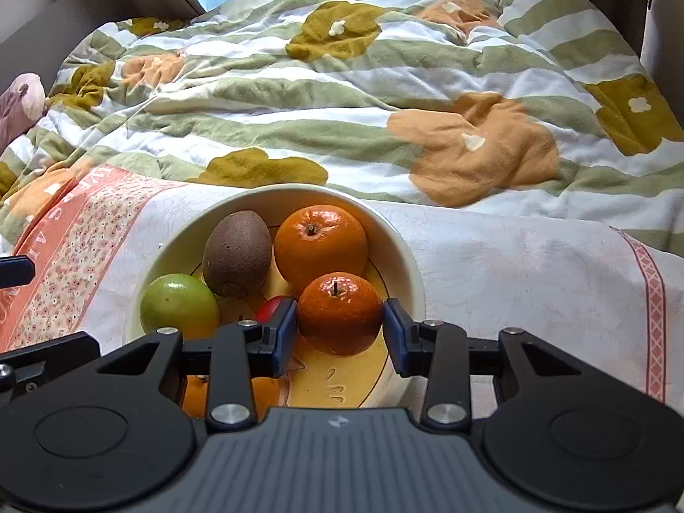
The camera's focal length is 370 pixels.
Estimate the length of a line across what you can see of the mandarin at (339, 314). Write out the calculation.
Actual size ≈ 3.2 cm
Edges: (339, 272), (339, 356)
Apparent size = 356 − 272 = 84 px
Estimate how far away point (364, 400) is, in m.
0.192
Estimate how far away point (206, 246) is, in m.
0.249
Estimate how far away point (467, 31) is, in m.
0.777
